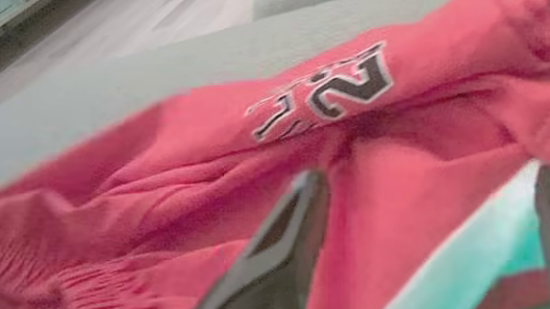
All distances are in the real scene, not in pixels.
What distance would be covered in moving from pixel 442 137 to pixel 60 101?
0.41 metres

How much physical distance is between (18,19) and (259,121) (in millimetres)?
2666

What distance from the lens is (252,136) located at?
0.20 m

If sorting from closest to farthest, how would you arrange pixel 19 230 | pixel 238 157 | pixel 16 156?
pixel 238 157, pixel 19 230, pixel 16 156

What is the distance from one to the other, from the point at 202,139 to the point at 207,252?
5.3 cm

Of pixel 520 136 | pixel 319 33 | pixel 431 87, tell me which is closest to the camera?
pixel 520 136

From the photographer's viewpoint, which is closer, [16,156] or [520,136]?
[520,136]

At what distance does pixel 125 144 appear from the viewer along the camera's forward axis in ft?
0.91

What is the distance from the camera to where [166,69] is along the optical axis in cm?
43.5

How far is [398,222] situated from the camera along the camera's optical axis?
0.449ft

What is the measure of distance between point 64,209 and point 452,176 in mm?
162

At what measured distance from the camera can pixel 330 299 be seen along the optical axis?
14.4 cm

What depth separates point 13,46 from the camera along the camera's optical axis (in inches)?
108.50

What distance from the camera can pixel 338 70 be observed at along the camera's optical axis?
17.8 centimetres

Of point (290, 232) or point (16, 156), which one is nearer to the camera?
point (290, 232)

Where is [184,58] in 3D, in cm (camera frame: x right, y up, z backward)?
(-6.8, 7.6, -44.1)

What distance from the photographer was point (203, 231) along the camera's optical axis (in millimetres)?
210

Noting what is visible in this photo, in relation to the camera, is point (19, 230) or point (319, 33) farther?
point (319, 33)

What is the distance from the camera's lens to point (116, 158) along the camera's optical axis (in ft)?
0.90

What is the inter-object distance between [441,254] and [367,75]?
68mm

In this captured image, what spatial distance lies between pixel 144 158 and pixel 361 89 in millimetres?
128

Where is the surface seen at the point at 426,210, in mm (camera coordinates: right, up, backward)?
(39, -15, -132)

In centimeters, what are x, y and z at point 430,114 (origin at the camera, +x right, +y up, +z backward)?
(4.9, 1.3, -15.9)
